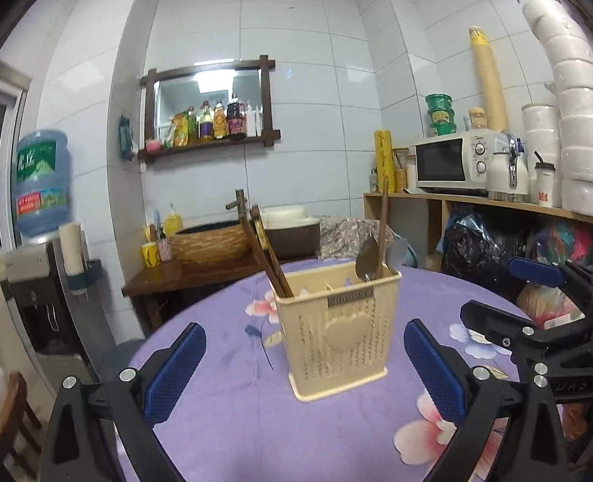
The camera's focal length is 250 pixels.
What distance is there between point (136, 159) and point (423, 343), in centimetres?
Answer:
137.7cm
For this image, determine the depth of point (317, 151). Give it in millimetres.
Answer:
1341mm
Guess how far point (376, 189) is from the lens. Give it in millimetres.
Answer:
1395mm
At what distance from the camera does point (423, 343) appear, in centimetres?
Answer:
8.4cm
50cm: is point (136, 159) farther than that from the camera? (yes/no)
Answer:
yes
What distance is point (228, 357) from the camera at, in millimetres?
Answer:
362mm
